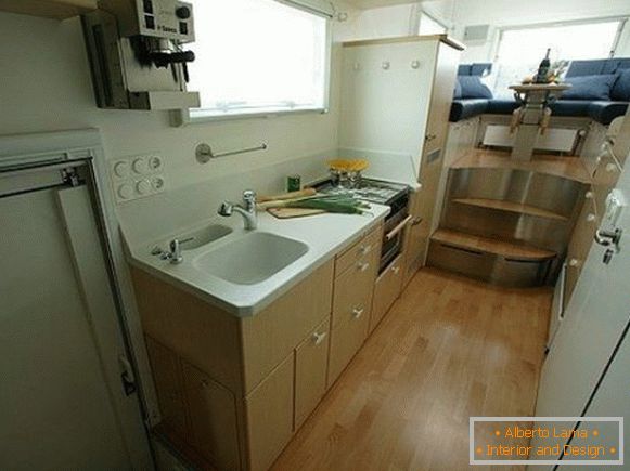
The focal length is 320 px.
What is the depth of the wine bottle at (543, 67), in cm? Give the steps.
Edges: (547, 48), (543, 83)
Real size ≈ 35.5 cm
Apparent size = sqrt((547 - 543)^2 + (83 - 48)^2) = 35 px
Distance from the camera = focal length * real size / apparent size = 320 * 35.5 / 35 = 324.6 cm
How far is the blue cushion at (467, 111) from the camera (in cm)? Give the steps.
Edges: (450, 110), (487, 109)
Real size ≈ 30.6 cm
Apparent size = sqrt((487 - 450)^2 + (110 - 109)^2) = 37 px
Distance from the camera = focal length * real size / apparent size = 320 * 30.6 / 37 = 264.6 cm
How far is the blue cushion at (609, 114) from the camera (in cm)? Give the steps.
Edges: (588, 111), (626, 110)
Real size ≈ 38.8 cm
Apparent size = sqrt((626 - 588)^2 + (111 - 110)^2) = 38 px
Distance from the camera = focal length * real size / apparent size = 320 * 38.8 / 38 = 326.7 cm
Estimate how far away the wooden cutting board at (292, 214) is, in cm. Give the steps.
Edges: (267, 212), (325, 212)
Real size ≈ 28.2 cm
Apparent size = 325 - 267 = 58 px
Distance from the camera = focal length * real size / apparent size = 320 * 28.2 / 58 = 155.6 cm
